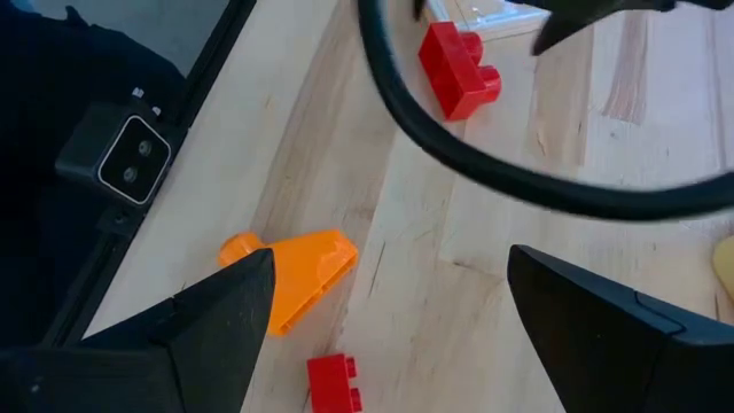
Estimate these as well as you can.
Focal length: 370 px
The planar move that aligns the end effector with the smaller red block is 2.6 centimeters left and 9.0 centimeters down.
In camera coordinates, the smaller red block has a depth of 18.2 centimeters.
